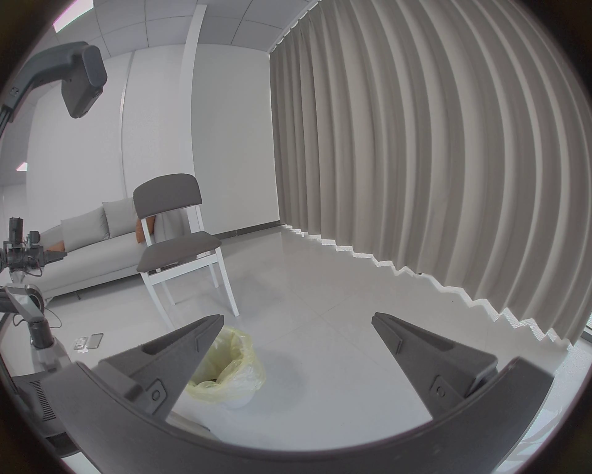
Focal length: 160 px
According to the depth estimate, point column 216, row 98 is 1.60 m from the camera.
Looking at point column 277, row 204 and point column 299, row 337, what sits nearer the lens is point column 299, row 337.
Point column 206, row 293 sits 0.98 m from the camera.
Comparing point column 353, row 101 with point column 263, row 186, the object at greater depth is point column 263, row 186.
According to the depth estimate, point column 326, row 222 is 1.65 m from the camera.
